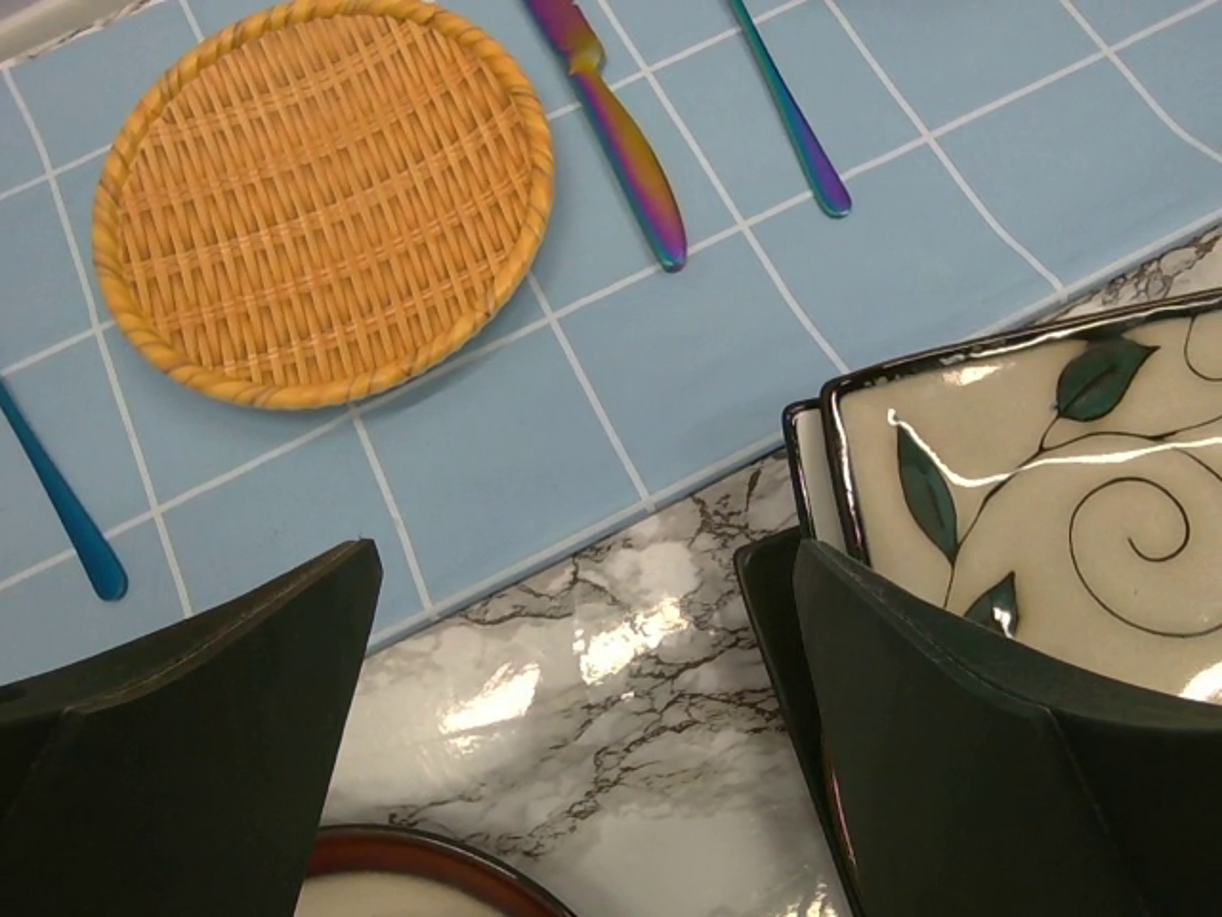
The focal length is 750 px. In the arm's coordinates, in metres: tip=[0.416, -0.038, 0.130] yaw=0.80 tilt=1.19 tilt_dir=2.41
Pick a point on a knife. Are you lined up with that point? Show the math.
Knife: pixel (575, 52)
Where the gripper would land, going straight down: (627, 621)
Error right in the picture ≈ -0.019 m
Error up in the picture ≈ 0.230 m
Picture right, in the arm's axes = (cos(yaw), sin(yaw)) = (cos(0.80), sin(0.80)) = (0.697, 0.717)
Picture up, in the arm's axes = (-sin(yaw), cos(yaw)) = (-0.717, 0.697)
Move = error right · picture right + error up · picture up = -0.019 · (0.697, 0.717) + 0.230 · (-0.717, 0.697) = (-0.178, 0.147) m
Target = tip + move = (0.416, -0.038) + (-0.178, 0.147) = (0.238, 0.109) m
Distance to move = √((-0.178)² + 0.147²) = 0.231 m
Lined up (within 0.02 m)? 0.231 ≥ 0.02, so no
